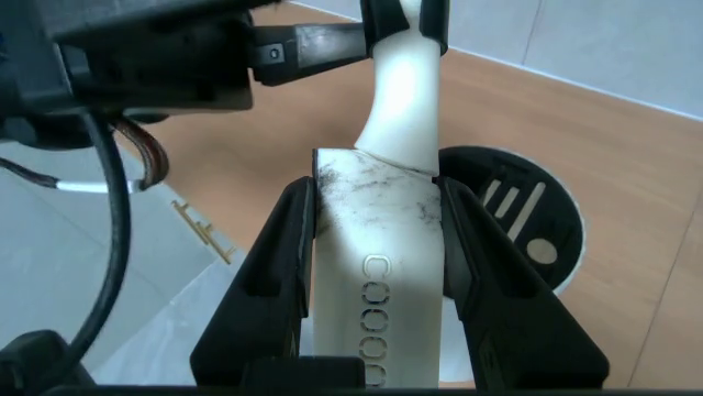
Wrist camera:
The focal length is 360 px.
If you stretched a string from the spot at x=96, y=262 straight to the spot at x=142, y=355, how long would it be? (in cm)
roughly 42.0 cm
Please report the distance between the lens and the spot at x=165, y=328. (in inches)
roughly 49.8 in
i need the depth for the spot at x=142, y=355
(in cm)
roughly 123.0 cm
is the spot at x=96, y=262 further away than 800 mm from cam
yes
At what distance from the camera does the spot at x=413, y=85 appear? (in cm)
roughly 13.7 cm
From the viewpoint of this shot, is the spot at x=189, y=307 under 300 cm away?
yes
